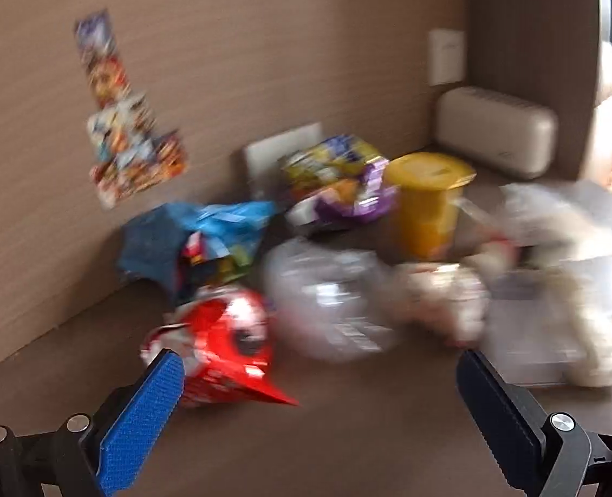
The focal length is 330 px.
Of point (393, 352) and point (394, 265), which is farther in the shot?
point (394, 265)

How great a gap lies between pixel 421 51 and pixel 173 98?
32.7 cm

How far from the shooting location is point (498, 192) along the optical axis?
355 mm

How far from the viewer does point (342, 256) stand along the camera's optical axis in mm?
215

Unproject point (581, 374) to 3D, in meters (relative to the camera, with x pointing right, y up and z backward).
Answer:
(0.177, -0.079, -0.148)

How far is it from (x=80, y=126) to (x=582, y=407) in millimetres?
410

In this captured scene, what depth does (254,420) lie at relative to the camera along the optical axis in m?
0.18

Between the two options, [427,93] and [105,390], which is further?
[427,93]

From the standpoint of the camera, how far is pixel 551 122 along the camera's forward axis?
34.5 centimetres

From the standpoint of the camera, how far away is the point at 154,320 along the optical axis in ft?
0.82

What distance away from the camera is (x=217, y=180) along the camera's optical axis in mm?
304

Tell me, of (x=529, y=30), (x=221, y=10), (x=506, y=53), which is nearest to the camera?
(x=221, y=10)

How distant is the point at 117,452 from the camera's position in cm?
6.0

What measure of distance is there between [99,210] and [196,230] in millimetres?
105

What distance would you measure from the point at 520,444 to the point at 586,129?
0.49m

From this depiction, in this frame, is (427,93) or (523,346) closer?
(523,346)

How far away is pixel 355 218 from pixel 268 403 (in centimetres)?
16.8

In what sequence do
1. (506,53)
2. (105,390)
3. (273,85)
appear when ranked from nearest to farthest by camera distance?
1. (105,390)
2. (273,85)
3. (506,53)

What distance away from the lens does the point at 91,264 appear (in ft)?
0.85

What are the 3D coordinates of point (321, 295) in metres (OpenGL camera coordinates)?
(0.009, -0.028, -0.196)

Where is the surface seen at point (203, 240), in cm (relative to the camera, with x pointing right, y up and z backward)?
(-7.2, 0.6, -22.8)

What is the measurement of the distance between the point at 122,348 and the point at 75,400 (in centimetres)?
6.0

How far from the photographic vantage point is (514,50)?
1.183ft
